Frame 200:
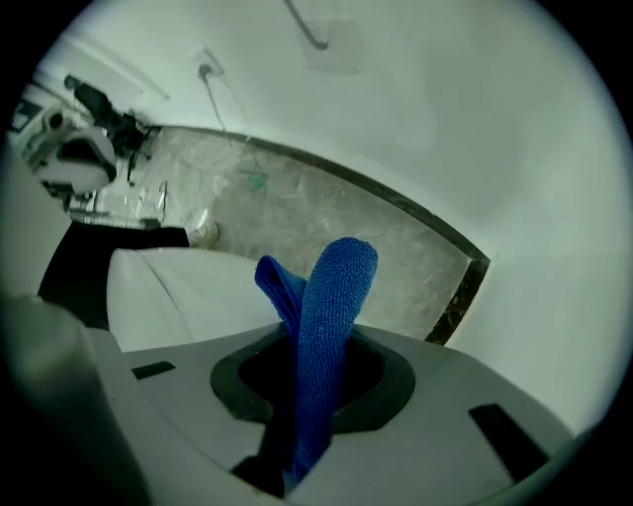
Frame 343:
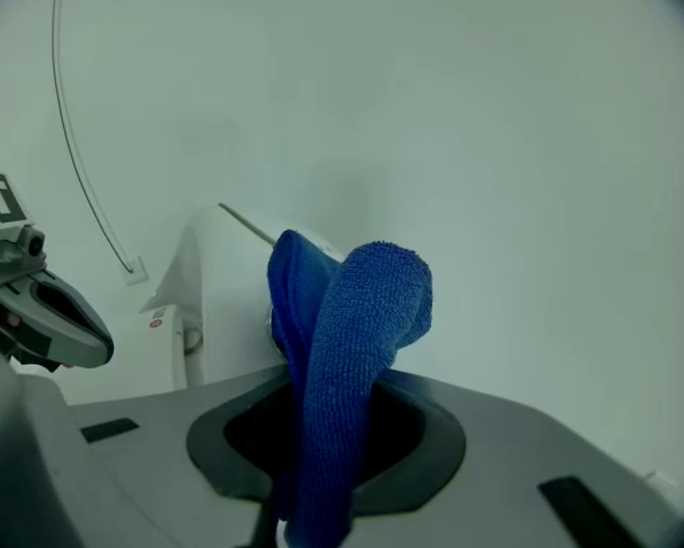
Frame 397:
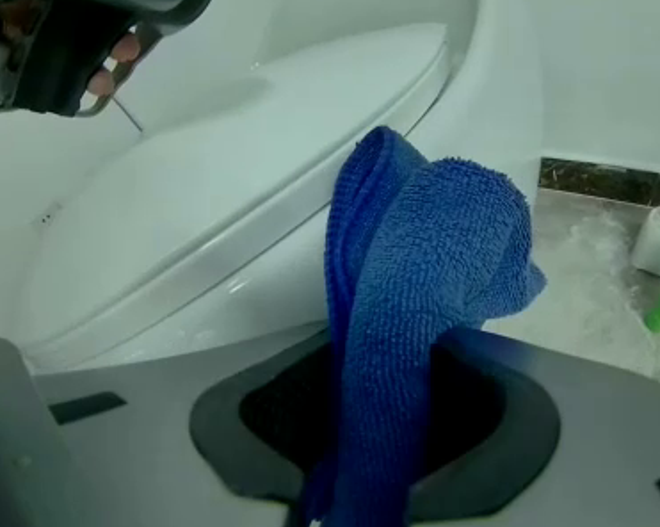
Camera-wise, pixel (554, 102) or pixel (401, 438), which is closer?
pixel (401, 438)
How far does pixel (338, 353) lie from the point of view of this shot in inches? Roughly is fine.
4
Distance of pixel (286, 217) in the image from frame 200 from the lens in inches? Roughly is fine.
21
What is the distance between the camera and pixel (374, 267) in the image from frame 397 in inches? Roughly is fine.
3
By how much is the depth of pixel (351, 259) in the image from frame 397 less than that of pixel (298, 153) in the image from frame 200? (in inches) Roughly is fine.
14
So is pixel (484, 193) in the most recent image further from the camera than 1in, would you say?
Yes.
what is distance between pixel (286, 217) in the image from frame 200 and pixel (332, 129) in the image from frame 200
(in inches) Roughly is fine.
13
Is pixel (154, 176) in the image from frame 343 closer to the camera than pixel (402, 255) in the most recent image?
No.
